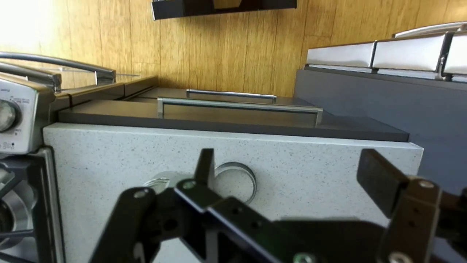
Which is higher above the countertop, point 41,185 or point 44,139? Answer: point 41,185
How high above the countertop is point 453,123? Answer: 4.3 cm
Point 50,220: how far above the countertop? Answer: 1.9 cm
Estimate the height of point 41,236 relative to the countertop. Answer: 3.9 cm
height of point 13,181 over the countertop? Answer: 4.3 cm
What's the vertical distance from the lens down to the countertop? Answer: 45.1 cm
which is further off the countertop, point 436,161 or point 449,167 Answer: point 449,167
